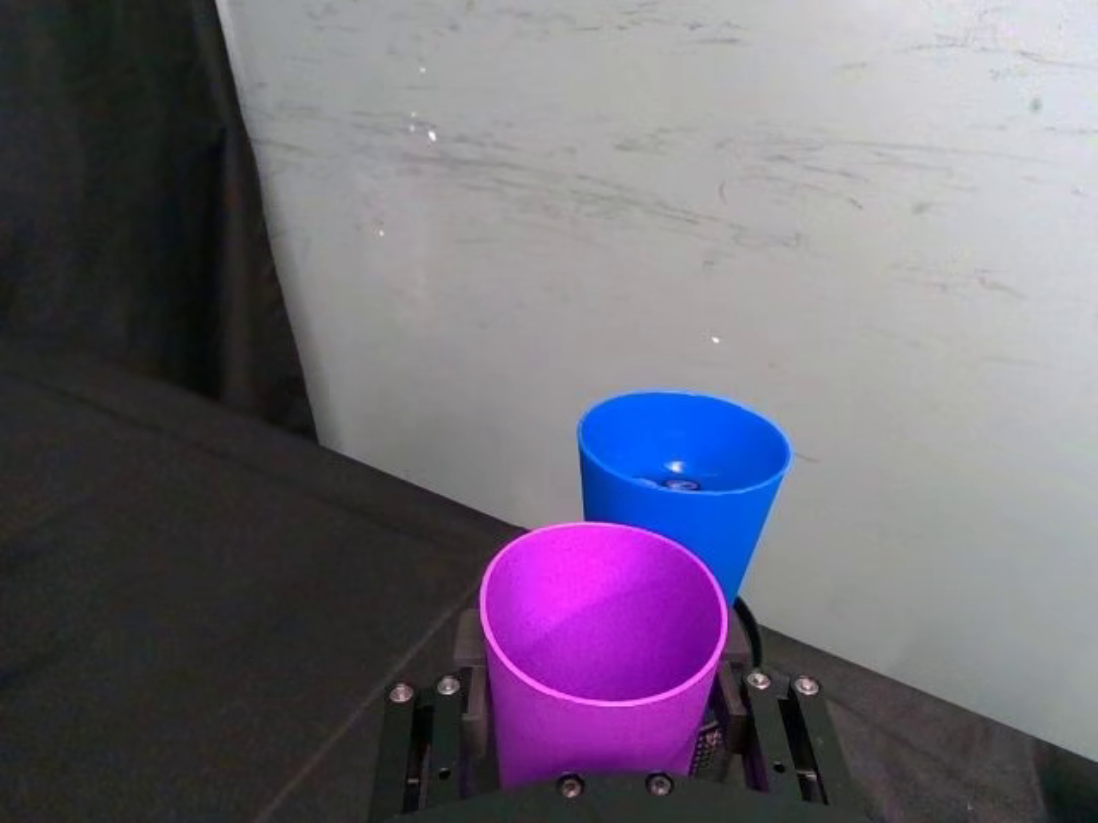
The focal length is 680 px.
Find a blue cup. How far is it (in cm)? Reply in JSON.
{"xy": [688, 467], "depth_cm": 23.6}
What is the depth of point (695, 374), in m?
0.62
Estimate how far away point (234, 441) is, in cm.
50.9
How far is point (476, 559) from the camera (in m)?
0.41
